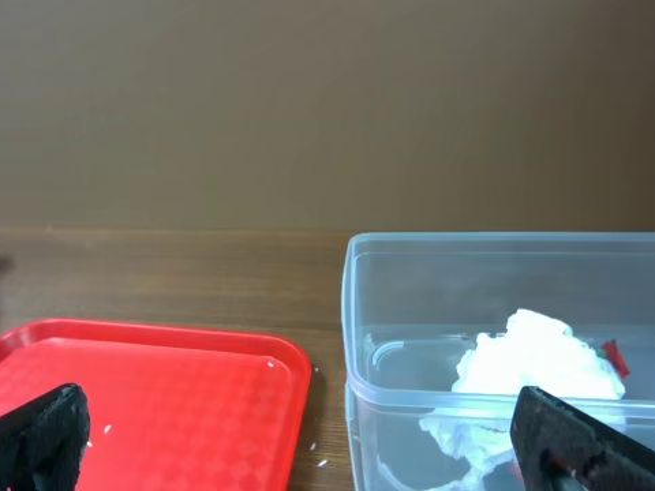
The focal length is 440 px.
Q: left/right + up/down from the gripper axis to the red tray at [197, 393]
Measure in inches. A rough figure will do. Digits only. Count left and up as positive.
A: 3, -7
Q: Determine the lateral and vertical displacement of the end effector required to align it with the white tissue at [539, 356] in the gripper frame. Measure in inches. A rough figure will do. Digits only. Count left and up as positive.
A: -6, -5
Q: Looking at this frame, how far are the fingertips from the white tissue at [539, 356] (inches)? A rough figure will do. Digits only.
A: 10
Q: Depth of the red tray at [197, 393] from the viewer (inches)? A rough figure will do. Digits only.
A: 14
